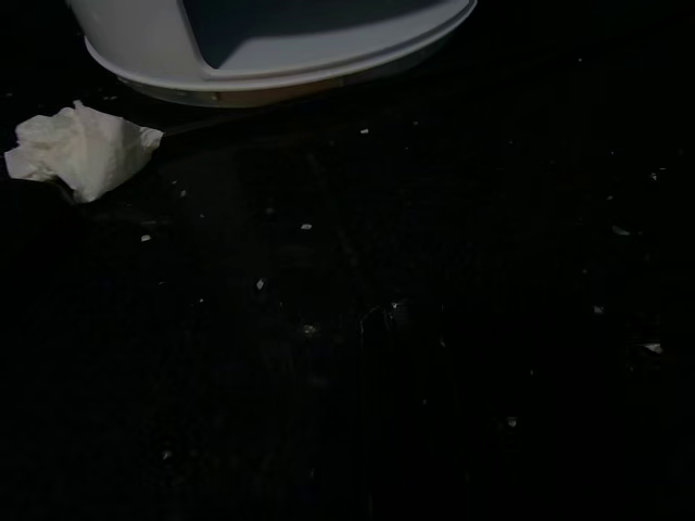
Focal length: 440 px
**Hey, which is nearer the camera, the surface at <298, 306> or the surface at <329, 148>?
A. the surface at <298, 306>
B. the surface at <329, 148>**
A.

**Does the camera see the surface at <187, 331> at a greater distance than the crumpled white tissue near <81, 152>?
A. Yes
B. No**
B.

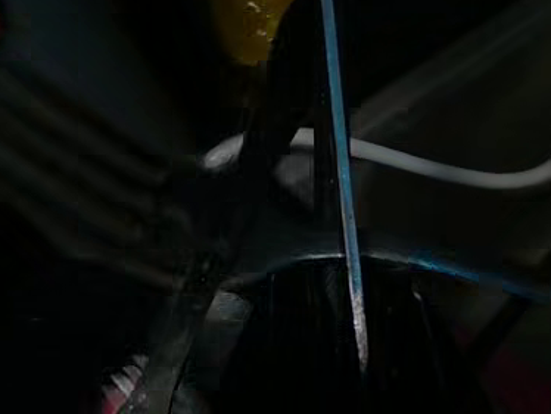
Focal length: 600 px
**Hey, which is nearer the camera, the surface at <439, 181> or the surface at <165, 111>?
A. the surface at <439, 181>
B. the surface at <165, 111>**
B.

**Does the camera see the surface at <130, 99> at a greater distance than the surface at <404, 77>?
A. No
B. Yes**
A.

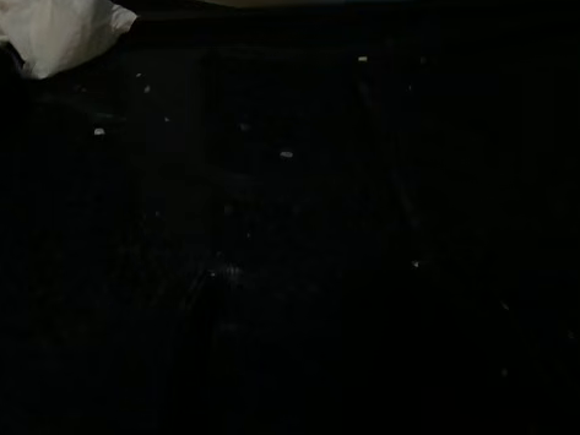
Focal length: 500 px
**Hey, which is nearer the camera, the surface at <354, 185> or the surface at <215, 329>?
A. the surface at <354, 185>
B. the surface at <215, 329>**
B.

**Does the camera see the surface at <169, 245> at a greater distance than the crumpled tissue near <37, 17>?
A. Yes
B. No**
B.

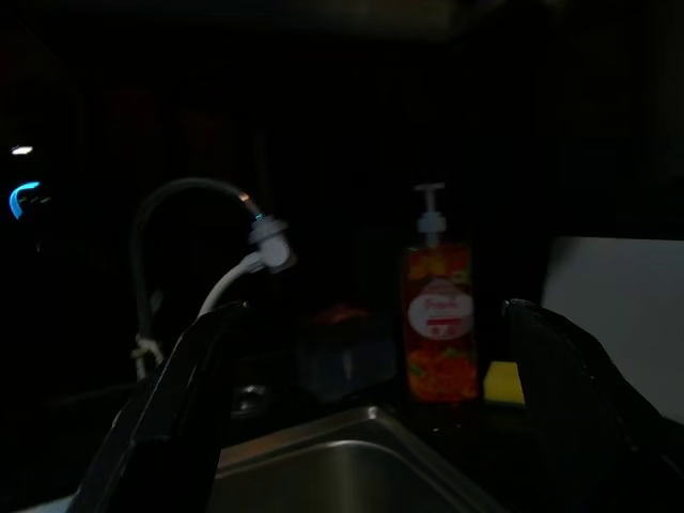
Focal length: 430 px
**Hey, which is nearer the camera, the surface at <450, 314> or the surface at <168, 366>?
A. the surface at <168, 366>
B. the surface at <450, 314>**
A.

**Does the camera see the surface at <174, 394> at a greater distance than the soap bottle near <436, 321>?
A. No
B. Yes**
A.

